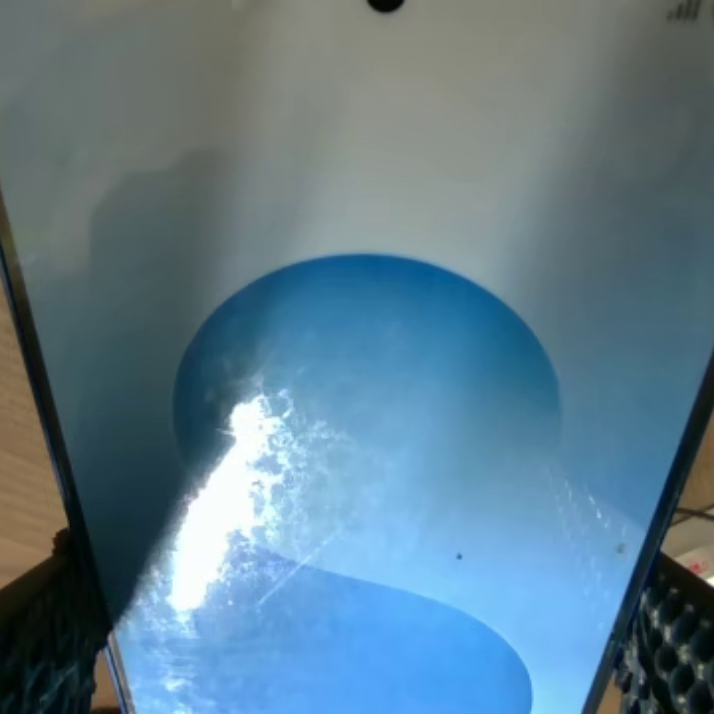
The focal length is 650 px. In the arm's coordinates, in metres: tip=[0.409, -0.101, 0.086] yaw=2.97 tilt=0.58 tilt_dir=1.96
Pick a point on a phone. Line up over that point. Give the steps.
Phone: pixel (387, 221)
Spot straight below the gripper: (356, 585)
Gap right in the image ≈ 0.008 m
Gap up in the image ≈ 0.053 m
Image right, in the arm's axes = (cos(yaw), sin(yaw)) = (cos(2.97), sin(2.97)) = (-0.985, 0.171)
Image up, in the arm's axes = (-sin(yaw), cos(yaw)) = (-0.171, -0.985)
Move = gap right × image right + gap up × image up = 0.008 × (-0.985, 0.171) + 0.053 × (-0.171, -0.985) = (-0.017, -0.051) m
Target = tip + move = (0.409, -0.101) + (-0.017, -0.051) = (0.392, -0.152) m
Distance to move = √((-0.017)² + (-0.051)²) = 0.054 m
Lined up to begin with (within 0.02 m)? 0.054 ≥ 0.02, so no
